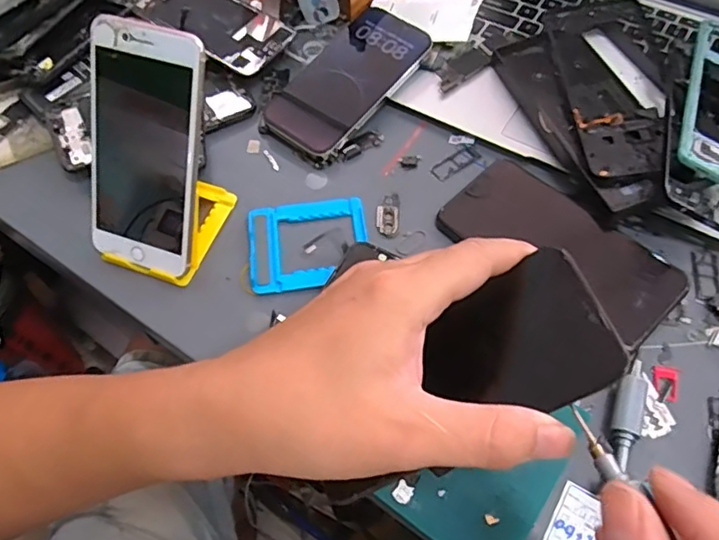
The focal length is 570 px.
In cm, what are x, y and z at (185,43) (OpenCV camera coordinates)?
(-10.0, -13.0, 32.4)

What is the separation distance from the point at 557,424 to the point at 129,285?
1.055 ft

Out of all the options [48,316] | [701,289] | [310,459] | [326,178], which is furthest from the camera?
[48,316]

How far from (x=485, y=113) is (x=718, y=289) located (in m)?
0.206

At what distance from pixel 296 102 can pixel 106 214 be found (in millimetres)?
169

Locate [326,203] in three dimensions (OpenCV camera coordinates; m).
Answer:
(-0.024, -0.049, 0.419)

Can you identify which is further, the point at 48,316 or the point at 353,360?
the point at 48,316

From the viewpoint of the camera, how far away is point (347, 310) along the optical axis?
231mm

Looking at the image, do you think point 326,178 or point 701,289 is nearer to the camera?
point 701,289

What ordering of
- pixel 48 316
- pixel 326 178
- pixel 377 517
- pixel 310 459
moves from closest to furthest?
pixel 310 459, pixel 326 178, pixel 377 517, pixel 48 316

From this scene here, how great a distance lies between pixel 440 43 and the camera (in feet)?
1.565

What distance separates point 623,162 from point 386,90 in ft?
0.601

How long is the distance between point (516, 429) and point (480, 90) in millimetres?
320

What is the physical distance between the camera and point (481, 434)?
0.209m

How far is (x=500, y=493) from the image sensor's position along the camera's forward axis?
30.3 centimetres

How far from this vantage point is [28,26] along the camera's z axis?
1.551ft

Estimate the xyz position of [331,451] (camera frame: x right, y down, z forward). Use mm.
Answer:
(-10, 69, 215)

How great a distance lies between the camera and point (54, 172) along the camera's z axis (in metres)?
0.449

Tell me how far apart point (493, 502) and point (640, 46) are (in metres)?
0.380

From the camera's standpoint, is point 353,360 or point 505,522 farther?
point 505,522

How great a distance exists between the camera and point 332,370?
0.219 meters

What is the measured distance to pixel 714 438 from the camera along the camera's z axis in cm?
32.7

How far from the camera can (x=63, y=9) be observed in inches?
18.98
